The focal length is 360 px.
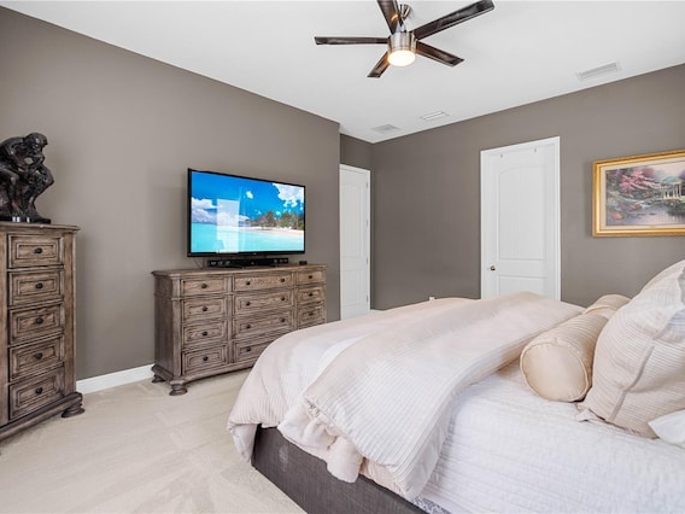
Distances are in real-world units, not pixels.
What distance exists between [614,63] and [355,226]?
11.4 ft

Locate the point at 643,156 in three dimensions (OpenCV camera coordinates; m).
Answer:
(2.86, -0.96, 3.40)

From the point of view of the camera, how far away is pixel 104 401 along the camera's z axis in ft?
8.79

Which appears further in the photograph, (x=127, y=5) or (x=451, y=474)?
(x=127, y=5)

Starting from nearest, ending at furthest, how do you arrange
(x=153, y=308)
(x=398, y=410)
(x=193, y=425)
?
1. (x=398, y=410)
2. (x=193, y=425)
3. (x=153, y=308)

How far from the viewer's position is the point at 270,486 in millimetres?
1675

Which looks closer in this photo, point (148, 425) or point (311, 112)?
point (148, 425)

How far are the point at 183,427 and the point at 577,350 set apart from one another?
2217 mm

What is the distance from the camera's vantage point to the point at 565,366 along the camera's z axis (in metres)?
1.07

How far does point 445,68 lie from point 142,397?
378cm

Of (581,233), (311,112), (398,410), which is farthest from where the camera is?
(311,112)

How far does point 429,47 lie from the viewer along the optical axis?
2543mm

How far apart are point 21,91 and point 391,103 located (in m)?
3.29

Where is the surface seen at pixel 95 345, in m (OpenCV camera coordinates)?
(-1.97, 0.71, 2.90)

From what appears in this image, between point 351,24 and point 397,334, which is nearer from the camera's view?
point 397,334

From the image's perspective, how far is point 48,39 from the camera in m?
2.69

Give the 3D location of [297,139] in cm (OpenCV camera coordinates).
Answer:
(-54, -141, 434)

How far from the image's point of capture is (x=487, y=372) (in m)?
1.23

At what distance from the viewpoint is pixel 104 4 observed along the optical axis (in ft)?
8.12

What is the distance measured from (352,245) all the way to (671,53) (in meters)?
3.93

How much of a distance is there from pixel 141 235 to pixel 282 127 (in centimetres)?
198

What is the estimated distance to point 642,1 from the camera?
2.42 m

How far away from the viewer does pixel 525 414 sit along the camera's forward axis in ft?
3.35
